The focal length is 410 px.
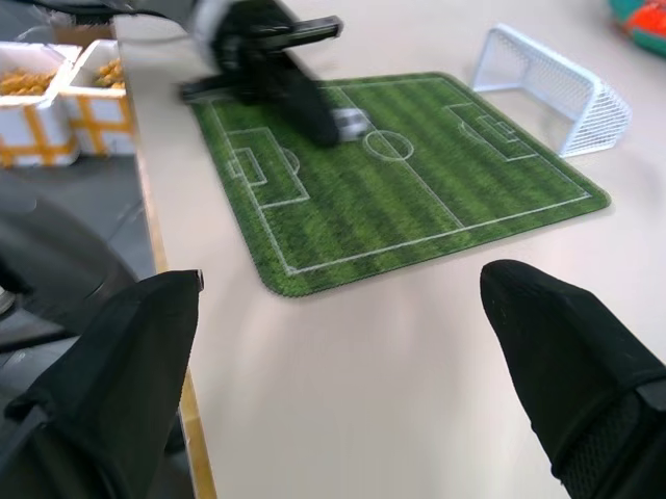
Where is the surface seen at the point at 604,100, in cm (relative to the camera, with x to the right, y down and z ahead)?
(19.5, -10.4, 28.6)

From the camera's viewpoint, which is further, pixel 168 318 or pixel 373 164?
pixel 373 164

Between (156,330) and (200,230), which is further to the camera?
(200,230)

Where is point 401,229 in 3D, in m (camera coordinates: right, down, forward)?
(0.042, -0.011, 0.235)

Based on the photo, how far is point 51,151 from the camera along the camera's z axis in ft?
4.753

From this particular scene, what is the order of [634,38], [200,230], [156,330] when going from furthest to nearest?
1. [634,38]
2. [200,230]
3. [156,330]

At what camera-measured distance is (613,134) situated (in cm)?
32.2

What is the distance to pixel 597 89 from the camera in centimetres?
27.6

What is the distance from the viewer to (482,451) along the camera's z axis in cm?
15.4

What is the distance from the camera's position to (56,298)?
447 mm

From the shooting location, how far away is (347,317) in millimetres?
191

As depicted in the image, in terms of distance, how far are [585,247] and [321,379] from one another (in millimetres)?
182

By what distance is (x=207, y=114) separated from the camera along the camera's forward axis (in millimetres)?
299

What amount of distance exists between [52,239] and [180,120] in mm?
236

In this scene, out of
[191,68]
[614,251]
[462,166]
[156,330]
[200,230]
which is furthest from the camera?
[191,68]

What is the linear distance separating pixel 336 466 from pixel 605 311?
0.361 ft

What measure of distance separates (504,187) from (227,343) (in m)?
0.208

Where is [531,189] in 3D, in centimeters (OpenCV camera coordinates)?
(13.9, -4.0, 27.9)

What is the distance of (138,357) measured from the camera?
0.227 feet

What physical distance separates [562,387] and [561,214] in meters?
0.225

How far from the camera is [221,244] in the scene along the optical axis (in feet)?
0.703

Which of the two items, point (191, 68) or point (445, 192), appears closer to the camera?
point (445, 192)

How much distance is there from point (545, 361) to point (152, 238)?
193 mm
